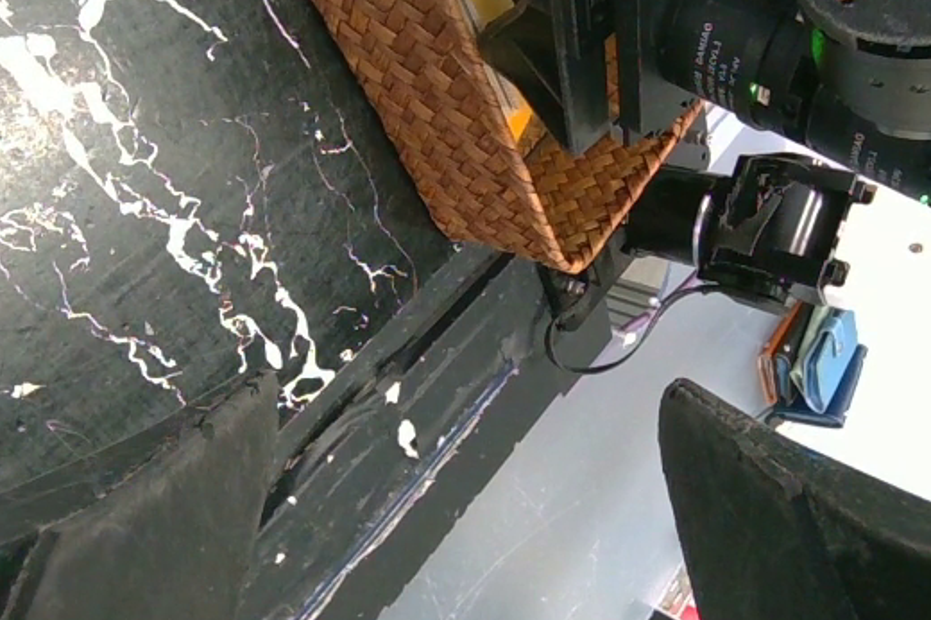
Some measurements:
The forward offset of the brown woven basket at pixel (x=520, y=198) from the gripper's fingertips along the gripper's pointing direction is 6.1 in.
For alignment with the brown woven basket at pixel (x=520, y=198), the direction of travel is right.
